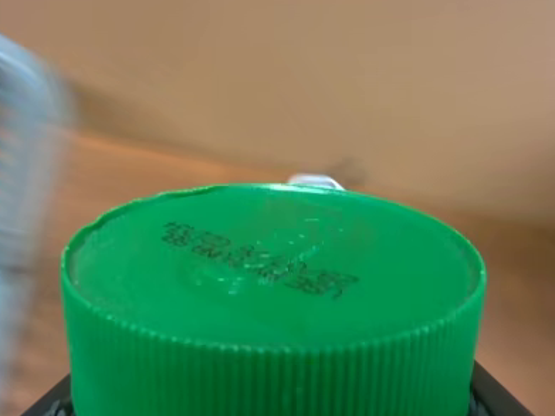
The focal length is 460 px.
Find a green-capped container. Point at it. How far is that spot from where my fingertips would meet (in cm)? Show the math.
Where the fingertips would meet: at (271, 376), depth ≈ 9.5 cm
Green-capped container: at (273, 310), depth ≈ 5.7 cm
Forward = object depth − fingertip depth = 5.7 − 9.5 = -3.8 cm
Right of the fingertips ≈ 0.1 cm
Down from the fingertips ≈ -2.2 cm
Straight-line distance = √(forward² + right² + down²) = √((-3.8)² + 0.1² + (-2.2)²) = 4.4 cm
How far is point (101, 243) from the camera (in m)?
0.07
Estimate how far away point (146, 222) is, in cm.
8.0
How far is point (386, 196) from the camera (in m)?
0.82
